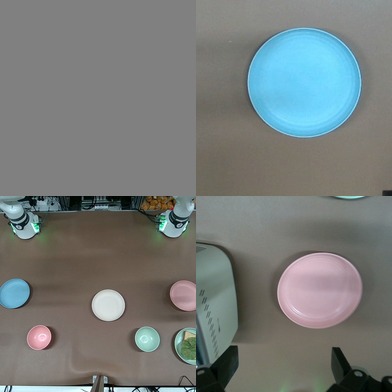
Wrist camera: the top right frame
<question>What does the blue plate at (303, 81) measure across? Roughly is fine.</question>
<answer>205 mm</answer>
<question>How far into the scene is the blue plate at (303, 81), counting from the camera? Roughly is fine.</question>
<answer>580 mm</answer>
